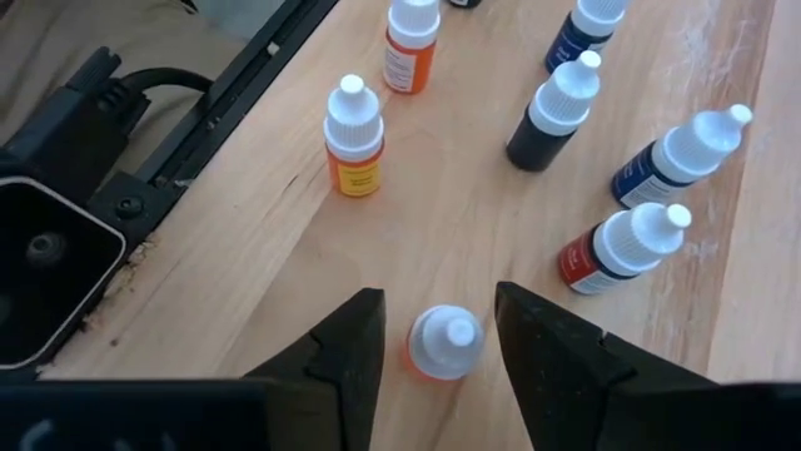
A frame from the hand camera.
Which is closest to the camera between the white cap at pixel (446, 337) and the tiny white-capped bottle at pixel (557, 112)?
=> The white cap
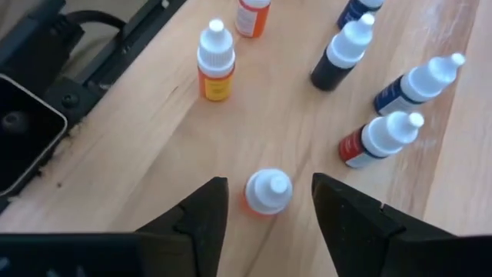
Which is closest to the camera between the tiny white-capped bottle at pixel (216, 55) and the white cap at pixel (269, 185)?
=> The white cap
